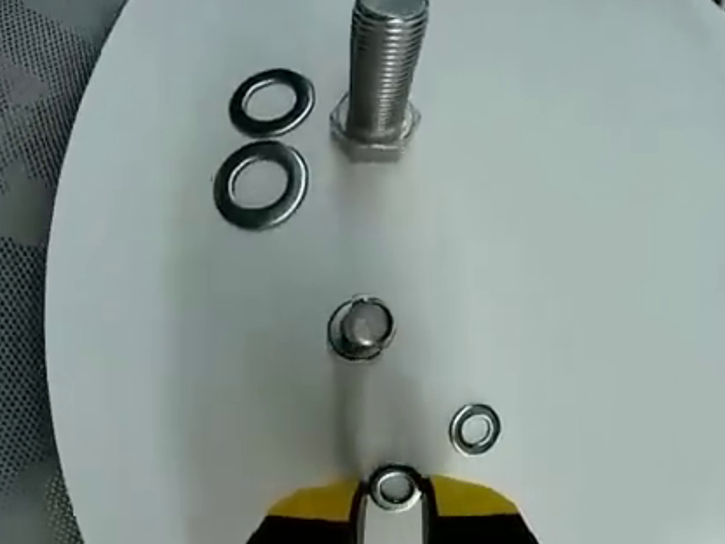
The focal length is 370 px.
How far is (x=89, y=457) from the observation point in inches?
4.31

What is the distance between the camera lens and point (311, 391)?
12.0 centimetres

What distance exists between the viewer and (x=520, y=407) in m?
0.121

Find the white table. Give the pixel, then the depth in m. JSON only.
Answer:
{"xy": [614, 217], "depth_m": 0.138}

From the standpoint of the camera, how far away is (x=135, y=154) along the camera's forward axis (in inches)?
5.33

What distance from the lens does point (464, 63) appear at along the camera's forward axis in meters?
0.149

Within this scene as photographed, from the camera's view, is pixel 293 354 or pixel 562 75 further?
pixel 562 75

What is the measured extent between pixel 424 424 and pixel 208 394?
0.256 ft

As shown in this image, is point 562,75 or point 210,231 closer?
point 210,231

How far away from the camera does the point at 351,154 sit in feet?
0.440

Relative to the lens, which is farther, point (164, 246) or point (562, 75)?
point (562, 75)

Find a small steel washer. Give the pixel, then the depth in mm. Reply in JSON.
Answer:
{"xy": [394, 489], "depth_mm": 114}

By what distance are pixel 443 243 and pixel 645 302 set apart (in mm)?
102

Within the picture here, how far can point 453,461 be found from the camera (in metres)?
0.117

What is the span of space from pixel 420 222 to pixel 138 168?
12.1cm

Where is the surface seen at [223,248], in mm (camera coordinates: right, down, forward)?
(-51, -10, 128)

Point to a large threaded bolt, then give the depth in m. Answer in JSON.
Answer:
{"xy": [384, 67], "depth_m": 0.089}

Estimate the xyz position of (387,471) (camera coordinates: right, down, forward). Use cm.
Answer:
(0.9, 6.9, 11.5)

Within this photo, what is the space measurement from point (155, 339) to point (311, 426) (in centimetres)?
6.7

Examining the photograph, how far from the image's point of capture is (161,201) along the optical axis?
13.1 cm

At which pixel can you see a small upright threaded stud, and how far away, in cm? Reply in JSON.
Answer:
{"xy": [359, 325], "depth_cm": 12.5}
